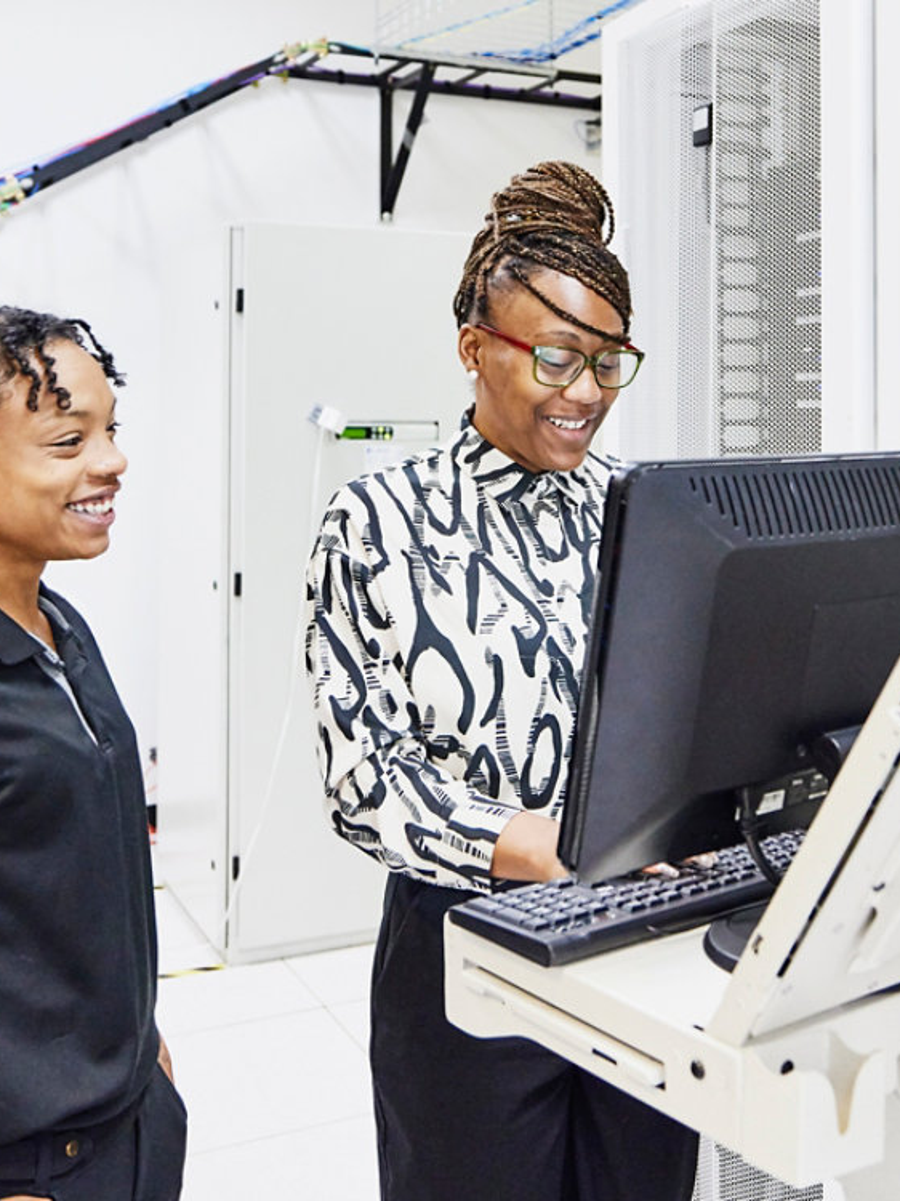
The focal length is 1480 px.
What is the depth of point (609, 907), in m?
1.021
